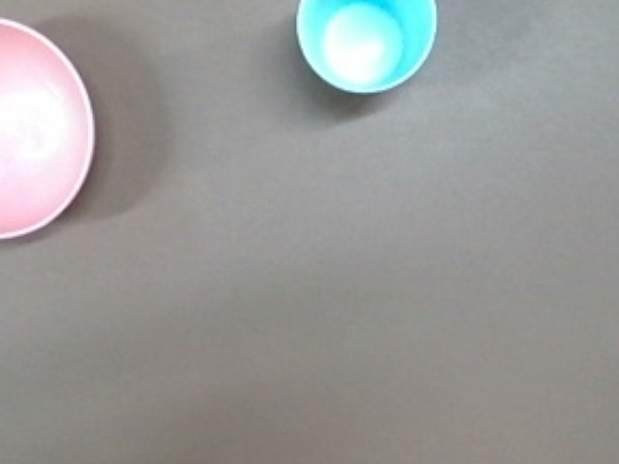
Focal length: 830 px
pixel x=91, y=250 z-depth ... 56.6cm
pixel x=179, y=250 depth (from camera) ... 56.4cm
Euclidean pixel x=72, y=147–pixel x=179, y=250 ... 9.8cm
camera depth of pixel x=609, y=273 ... 55.3cm
